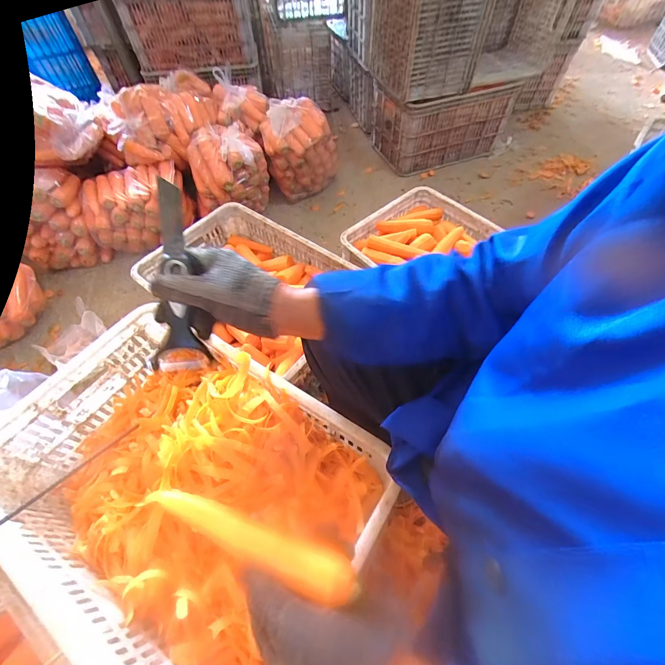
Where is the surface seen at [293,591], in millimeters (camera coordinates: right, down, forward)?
(-30, 199, 253)

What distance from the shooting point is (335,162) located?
4.405 ft

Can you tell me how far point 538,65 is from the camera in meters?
1.356

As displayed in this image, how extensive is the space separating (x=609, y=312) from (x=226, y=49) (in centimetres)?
222.3

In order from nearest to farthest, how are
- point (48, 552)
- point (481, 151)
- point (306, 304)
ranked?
point (306, 304)
point (48, 552)
point (481, 151)

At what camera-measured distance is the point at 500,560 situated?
24.0 cm

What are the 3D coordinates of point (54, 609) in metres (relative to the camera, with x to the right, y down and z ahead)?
(-0.356, 0.355, 0.422)

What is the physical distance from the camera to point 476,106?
1.323m

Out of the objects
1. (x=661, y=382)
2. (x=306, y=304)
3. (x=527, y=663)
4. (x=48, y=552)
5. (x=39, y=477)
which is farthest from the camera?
(x=39, y=477)

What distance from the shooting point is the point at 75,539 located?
0.581 meters

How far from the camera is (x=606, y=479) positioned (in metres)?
0.172

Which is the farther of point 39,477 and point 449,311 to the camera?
point 39,477

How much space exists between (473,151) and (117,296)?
1594 mm

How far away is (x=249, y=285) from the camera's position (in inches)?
12.62

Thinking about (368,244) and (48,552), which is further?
(368,244)

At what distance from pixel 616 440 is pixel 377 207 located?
1.335 meters

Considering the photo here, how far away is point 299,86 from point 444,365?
7.589 feet

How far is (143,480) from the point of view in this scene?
0.590 m

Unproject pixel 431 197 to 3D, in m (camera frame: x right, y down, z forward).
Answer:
(0.286, -0.389, 0.951)

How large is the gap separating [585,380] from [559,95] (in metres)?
2.448

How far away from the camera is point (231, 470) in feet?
1.722

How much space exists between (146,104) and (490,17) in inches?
48.73

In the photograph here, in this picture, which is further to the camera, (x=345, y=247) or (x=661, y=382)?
(x=345, y=247)
